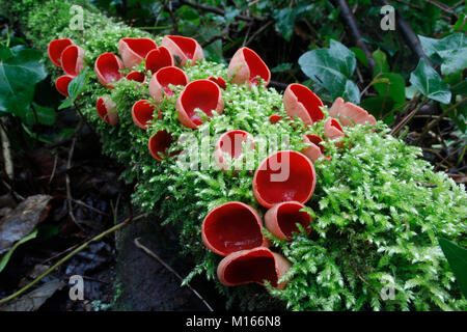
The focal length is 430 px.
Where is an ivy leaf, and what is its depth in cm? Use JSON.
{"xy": [332, 71], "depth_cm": 34.8}
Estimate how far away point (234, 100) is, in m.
0.286
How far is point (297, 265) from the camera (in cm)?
22.3
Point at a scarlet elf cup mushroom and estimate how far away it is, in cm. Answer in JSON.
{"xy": [253, 268], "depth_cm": 24.0}
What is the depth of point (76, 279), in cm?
39.2
